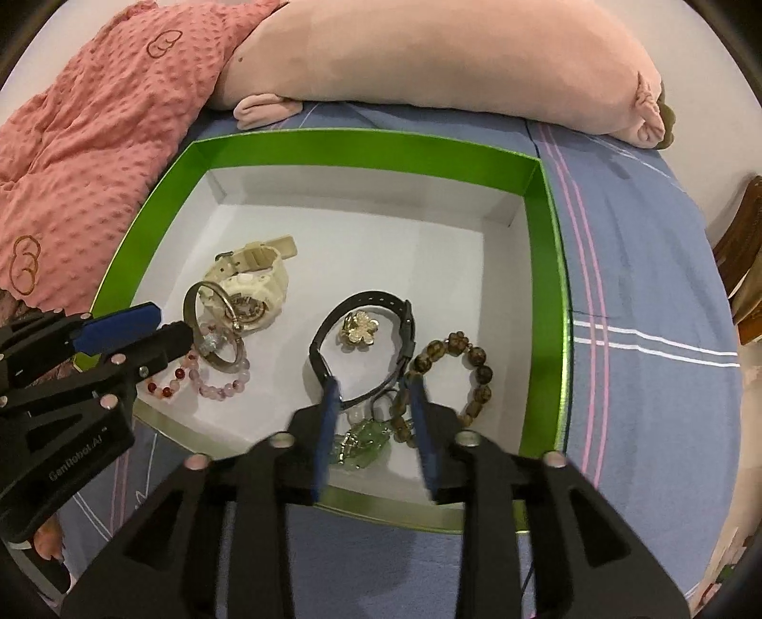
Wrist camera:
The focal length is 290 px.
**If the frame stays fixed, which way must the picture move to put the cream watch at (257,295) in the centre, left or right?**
Right

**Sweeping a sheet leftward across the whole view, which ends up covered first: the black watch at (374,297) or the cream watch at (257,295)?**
The black watch

